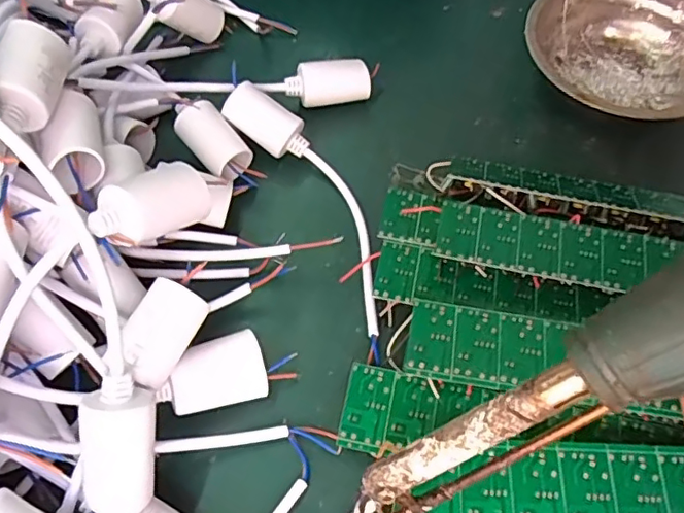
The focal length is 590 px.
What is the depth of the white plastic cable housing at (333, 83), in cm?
38.2
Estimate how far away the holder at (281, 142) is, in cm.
33.3
